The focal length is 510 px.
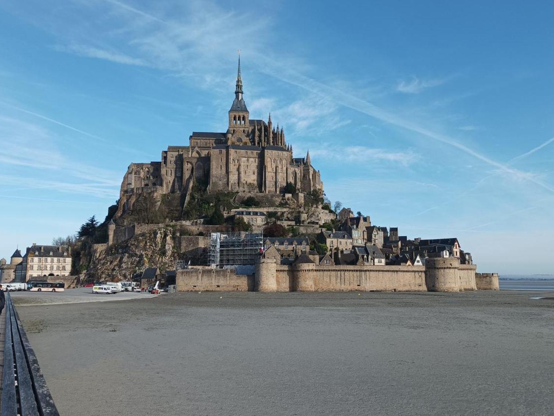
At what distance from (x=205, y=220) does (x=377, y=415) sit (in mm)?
60508

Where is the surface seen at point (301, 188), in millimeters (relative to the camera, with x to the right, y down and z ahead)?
(3841, -3013, 78299)

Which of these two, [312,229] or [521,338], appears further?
[312,229]

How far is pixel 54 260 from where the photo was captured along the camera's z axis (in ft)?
234

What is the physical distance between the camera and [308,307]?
106 ft

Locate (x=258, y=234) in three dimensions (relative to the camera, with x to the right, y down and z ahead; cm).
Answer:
(-219, 309, 5979)

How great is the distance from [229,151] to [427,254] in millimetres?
32040

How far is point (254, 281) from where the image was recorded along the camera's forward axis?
52665mm

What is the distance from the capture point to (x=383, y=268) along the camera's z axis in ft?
180

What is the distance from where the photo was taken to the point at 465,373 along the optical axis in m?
12.2

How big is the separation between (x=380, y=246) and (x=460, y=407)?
6426cm

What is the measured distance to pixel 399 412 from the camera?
889 cm

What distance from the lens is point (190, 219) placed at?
69.9 meters

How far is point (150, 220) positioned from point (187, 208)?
5.29m

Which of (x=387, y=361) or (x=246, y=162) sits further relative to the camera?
(x=246, y=162)

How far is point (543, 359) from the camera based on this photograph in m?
14.0

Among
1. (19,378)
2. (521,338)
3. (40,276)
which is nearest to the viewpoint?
(19,378)

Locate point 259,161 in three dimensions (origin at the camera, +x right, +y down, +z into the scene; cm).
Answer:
(-265, -709, 7689)

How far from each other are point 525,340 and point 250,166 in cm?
6113

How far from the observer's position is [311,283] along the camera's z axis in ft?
172

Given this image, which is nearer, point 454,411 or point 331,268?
point 454,411

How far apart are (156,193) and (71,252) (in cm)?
1555

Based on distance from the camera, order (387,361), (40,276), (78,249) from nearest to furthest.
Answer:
1. (387,361)
2. (40,276)
3. (78,249)
